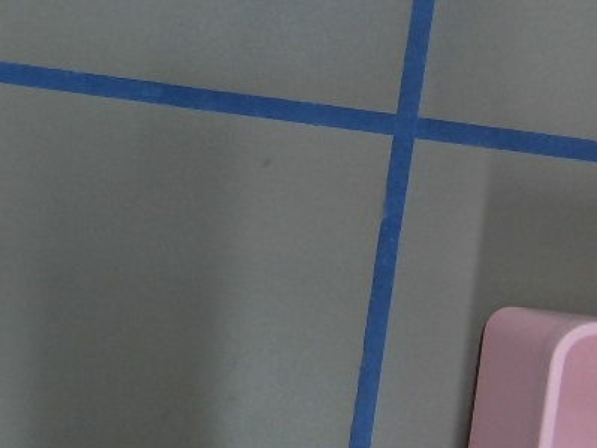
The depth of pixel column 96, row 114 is three hundred twenty-five millimetres.
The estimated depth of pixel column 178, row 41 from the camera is three hundred twenty-five millimetres.
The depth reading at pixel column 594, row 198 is three hundred thirty-three millimetres.
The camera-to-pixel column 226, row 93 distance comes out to three hundred twenty-six millimetres.
